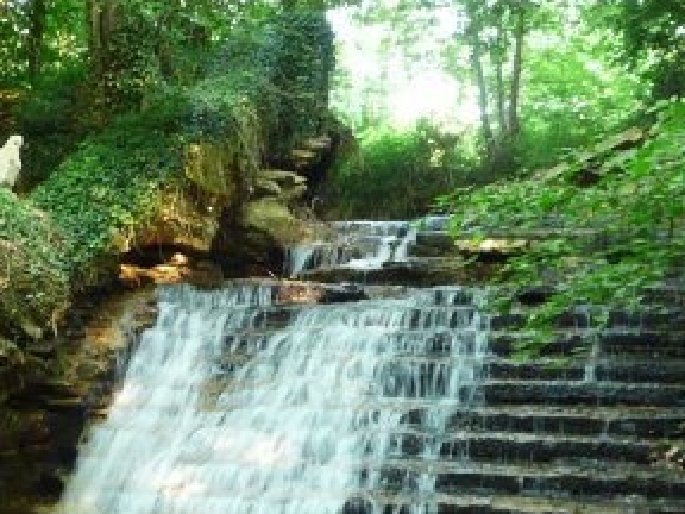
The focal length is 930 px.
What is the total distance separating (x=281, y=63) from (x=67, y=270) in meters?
6.89

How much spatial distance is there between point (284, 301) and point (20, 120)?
255 inches

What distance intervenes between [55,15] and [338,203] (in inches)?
255

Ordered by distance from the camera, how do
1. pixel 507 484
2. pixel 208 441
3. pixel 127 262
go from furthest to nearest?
pixel 127 262, pixel 208 441, pixel 507 484

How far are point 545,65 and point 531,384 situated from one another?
16.7 meters

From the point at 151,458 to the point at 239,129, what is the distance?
622cm

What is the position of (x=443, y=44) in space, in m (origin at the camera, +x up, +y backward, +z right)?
(5.45, -24.45, 2.57)

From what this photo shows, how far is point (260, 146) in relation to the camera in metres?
15.4

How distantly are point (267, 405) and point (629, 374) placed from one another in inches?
149

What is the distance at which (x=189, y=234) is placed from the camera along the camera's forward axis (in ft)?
43.0

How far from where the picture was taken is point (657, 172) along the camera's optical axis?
5984 millimetres

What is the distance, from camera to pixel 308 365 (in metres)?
10.6

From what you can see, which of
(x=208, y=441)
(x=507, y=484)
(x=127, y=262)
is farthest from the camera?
(x=127, y=262)

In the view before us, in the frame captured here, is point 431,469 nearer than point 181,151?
Yes

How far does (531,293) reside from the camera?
36.4 ft

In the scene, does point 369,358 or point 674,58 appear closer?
point 369,358

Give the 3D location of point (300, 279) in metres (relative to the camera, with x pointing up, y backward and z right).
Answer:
(-0.34, -13.30, -0.61)

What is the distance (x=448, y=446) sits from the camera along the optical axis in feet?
29.1

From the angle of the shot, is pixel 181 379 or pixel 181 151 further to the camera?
pixel 181 151

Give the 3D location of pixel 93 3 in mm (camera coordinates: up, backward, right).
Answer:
(3903, -14438, -3868)

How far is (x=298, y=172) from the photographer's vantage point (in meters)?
17.1

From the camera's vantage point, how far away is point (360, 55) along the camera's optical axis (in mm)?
34989

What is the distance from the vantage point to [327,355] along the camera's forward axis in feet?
34.9
